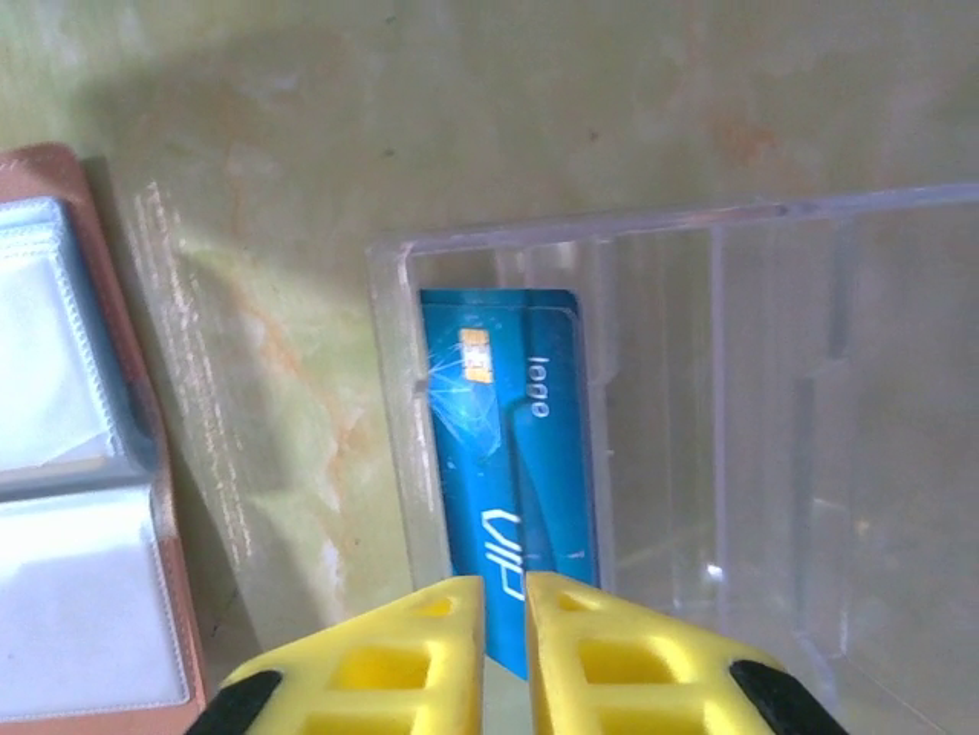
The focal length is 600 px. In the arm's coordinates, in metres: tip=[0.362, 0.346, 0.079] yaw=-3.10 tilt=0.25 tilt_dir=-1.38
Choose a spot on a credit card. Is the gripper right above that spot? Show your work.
Credit card: pixel (508, 383)
Where the gripper would land: (508, 526)
Gap right in the picture ≈ 0.000 m
Gap up in the picture ≈ 0.029 m
Picture right, in the arm's axes = (cos(yaw), sin(yaw)) = (cos(-3.10), sin(-3.10)) = (-0.999, -0.042)
Picture up, in the arm's axes = (-sin(yaw), cos(yaw)) = (0.042, -0.999)
Move = gap right * picture right + gap up * picture up = 0.000 * (-0.999, -0.042) + 0.029 * (0.042, -0.999) = (0.001, -0.029) m
Target = tip + move = (0.362, 0.346) + (0.001, -0.029) = (0.363, 0.317) m
Distance to move = sqrt(0.001^2 + (-0.029)^2) = 0.029 m
Lined up (within 0.02 m)? 0.029 >= 0.02, so no
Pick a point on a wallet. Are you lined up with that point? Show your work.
Wallet: pixel (100, 642)
Where the gripper would land: (508, 526)
Gap right in the picture ≈ -0.111 m
Gap up in the picture ≈ -0.044 m
Picture right, in the arm's axes = (cos(yaw), sin(yaw)) = (cos(-3.10), sin(-3.10)) = (-0.999, -0.042)
Picture up, in the arm's axes = (-sin(yaw), cos(yaw)) = (0.042, -0.999)
Move = gap right * picture right + gap up * picture up = -0.111 * (-0.999, -0.042) + (-0.044) * (0.042, -0.999) = (0.109, 0.049) m
Target = tip + move = (0.362, 0.346) + (0.109, 0.049) = (0.471, 0.395) m
Distance to move = sqrt(0.109^2 + 0.049^2) = 0.120 m
Lined up (within 0.02 m)? 0.120 >= 0.02, so no
